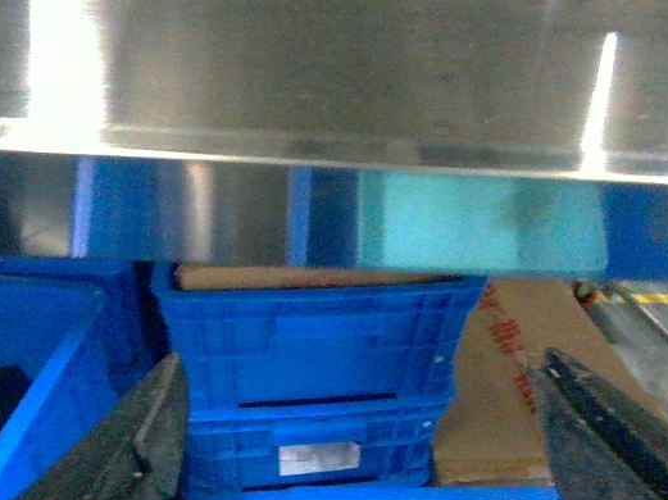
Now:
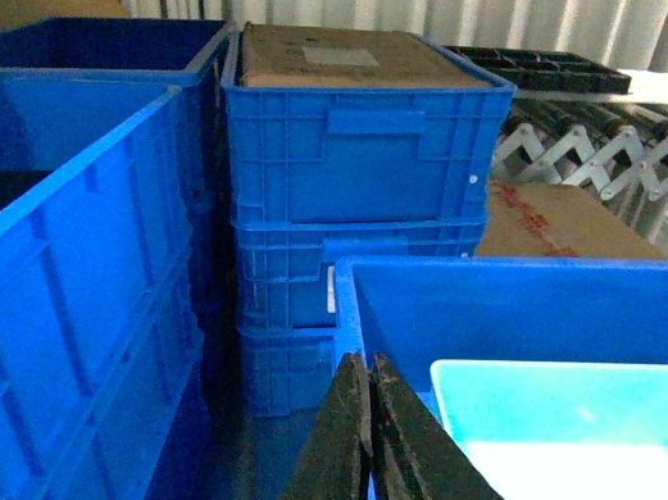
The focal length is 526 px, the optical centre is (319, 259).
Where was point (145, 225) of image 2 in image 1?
hidden
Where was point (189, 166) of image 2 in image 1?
[120, 358]
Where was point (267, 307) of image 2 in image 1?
[213, 478]
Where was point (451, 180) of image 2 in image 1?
[414, 362]
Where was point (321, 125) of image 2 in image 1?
[267, 324]
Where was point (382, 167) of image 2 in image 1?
[337, 357]
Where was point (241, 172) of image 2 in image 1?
hidden
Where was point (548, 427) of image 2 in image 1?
out of view
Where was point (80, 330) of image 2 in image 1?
out of view
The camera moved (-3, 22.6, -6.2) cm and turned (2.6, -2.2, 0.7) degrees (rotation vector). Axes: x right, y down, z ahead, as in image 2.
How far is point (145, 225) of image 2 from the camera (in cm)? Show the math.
Same point in image 1: hidden, so can't triangulate
Estimated depth ≈ 44.8 cm
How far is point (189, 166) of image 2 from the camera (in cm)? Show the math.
Same point in image 1: (120, 358)
Lens distortion: small
Without the rotation = (120, 358) rotated by (-2.6, 2.2, -0.7) degrees = (142, 384)
Shift in y = 384 - 166 = 218 px
Pixels from centre = 384 - 259 = 125 px
Depth = (focal length · move down - pixels from centre · move ahead) / shift = (526 · 22.6 - 125 · (-6.2)) / 218 = (11887.6 - (-775)) / 218 = 12662.6 / 218 = 58.1 cm
